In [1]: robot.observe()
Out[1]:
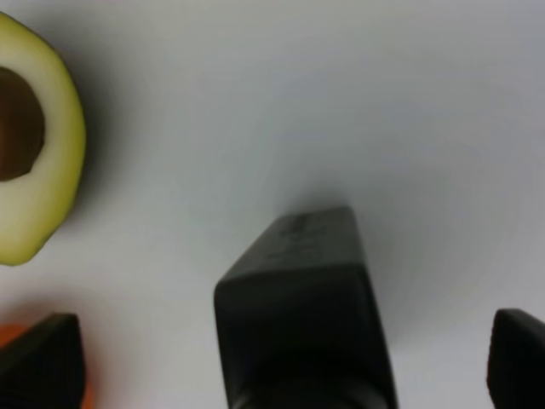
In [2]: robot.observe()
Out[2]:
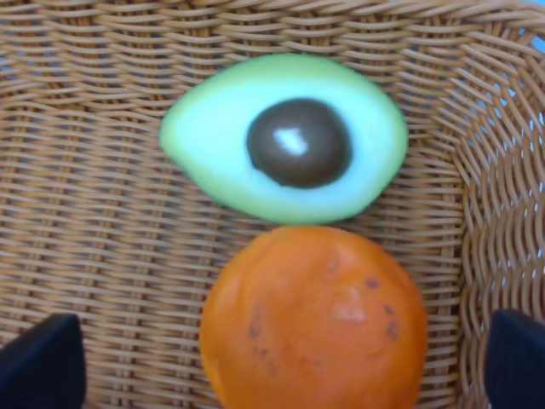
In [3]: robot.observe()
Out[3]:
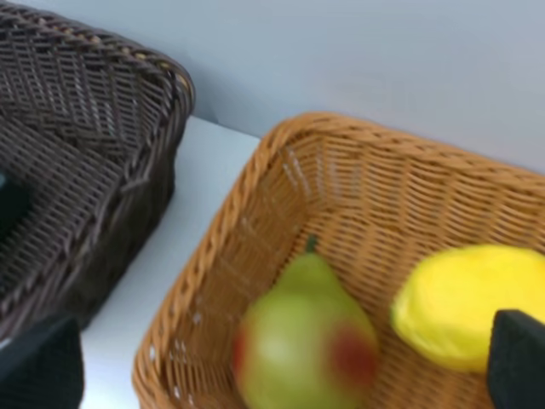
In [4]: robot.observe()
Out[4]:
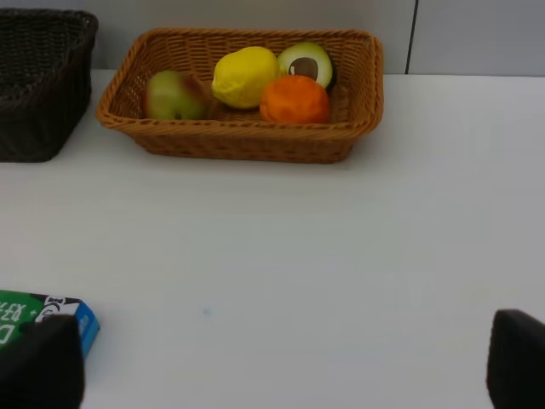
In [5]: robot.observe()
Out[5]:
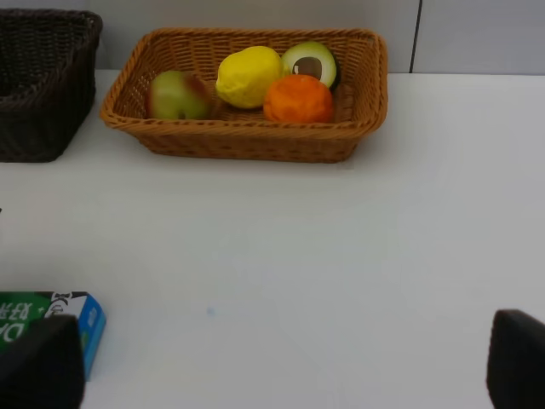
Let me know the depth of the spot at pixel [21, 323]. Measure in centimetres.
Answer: 38.9
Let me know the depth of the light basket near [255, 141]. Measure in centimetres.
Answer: 52.5
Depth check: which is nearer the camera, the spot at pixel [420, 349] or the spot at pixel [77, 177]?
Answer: spot at pixel [420, 349]
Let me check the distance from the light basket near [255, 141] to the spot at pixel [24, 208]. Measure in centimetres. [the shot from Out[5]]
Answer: 24.9
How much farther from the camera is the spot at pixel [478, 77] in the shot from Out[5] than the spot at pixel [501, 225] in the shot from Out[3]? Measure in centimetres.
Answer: 36.0
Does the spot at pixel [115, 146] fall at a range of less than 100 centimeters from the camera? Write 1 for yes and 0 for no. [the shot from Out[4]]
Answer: 1
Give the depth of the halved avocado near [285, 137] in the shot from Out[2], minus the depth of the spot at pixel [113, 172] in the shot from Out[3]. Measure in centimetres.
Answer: -18.6
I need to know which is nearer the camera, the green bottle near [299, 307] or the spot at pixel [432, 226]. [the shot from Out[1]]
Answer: green bottle near [299, 307]
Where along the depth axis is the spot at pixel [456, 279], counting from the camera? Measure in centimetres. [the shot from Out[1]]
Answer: 20.3
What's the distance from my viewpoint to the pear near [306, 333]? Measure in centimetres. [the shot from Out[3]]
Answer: 22.6
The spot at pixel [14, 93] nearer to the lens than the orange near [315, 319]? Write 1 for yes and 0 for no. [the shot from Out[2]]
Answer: 0
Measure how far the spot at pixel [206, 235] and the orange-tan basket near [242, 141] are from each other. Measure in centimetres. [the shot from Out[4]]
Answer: 10.5
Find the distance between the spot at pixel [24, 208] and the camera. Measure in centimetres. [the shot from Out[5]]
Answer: 53.6
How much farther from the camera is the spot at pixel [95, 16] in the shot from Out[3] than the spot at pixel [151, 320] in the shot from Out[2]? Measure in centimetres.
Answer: 12.0
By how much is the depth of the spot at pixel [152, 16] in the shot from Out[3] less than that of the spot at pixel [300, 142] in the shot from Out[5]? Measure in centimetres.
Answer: 20.9
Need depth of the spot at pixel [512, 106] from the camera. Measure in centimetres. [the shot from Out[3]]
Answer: 24.9
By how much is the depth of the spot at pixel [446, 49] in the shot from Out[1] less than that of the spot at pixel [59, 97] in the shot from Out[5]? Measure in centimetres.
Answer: 34.4
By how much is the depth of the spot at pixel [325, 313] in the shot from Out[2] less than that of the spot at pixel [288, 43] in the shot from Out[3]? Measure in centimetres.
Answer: 12.1
